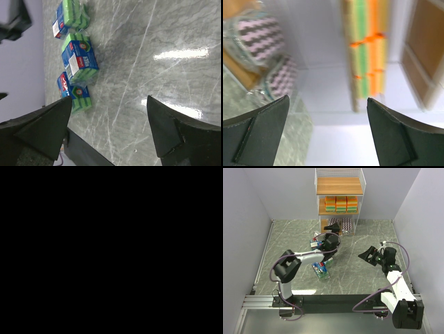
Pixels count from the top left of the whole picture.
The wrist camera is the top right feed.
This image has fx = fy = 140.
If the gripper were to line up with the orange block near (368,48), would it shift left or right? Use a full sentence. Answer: Compared with the jaws, the orange block near (368,48) is off to the right.
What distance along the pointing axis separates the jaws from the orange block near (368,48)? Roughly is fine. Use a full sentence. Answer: The approach depth from the fingertips to the orange block near (368,48) is about 0.13 meters.
